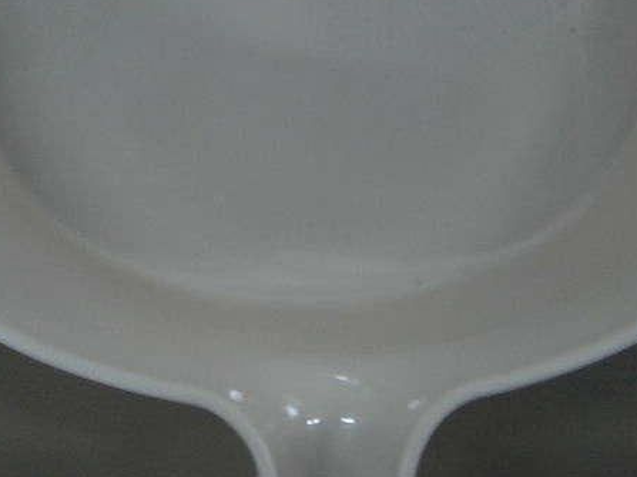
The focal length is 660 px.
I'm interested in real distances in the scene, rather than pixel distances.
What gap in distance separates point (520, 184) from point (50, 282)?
0.125 meters

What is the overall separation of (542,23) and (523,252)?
0.062m

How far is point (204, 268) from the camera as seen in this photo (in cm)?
18.0

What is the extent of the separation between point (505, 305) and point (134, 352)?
87mm

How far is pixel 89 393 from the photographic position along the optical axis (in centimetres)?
18.8

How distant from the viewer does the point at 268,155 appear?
0.182 meters

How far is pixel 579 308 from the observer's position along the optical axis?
14.3 centimetres

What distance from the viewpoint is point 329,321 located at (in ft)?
0.552

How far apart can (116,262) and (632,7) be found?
0.508ft

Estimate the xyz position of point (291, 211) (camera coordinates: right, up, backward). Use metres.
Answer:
(-0.007, 0.007, -0.183)

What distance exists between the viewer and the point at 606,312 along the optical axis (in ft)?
0.450

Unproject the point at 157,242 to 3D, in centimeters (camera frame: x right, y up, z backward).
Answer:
(-4.4, -0.1, -17.9)

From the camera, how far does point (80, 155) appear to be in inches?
6.98

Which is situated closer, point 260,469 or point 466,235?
point 260,469

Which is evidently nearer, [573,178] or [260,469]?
[260,469]

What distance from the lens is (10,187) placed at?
16.9cm

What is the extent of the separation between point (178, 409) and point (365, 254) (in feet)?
0.233

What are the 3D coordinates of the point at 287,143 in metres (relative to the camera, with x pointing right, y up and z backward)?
(-0.009, 0.026, -0.182)

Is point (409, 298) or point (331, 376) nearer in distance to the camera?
point (331, 376)

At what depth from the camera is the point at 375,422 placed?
13.3 centimetres
